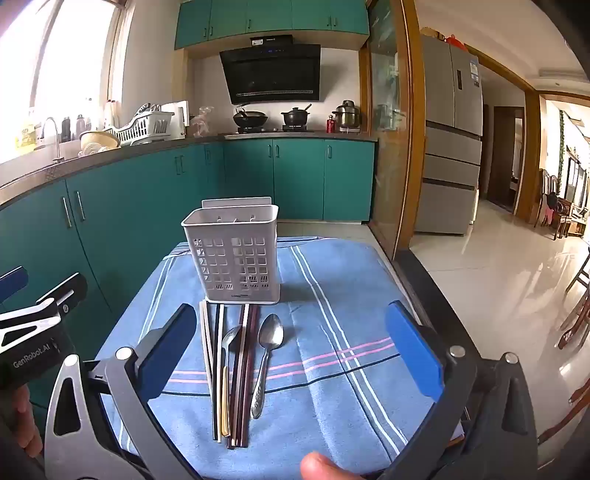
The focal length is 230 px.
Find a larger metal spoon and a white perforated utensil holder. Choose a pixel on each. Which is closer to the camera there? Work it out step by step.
Larger metal spoon: pixel (266, 354), depth ≈ 28.2 cm
White perforated utensil holder: pixel (235, 254), depth ≈ 33.1 cm
Depths: 28.2 < 33.1
Answer: larger metal spoon
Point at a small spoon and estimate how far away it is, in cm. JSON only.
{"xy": [229, 340], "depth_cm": 28.3}
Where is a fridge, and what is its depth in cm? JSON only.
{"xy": [450, 136], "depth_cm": 139.1}
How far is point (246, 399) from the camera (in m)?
0.22
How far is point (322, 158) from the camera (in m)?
1.73
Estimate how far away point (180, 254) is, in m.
0.52
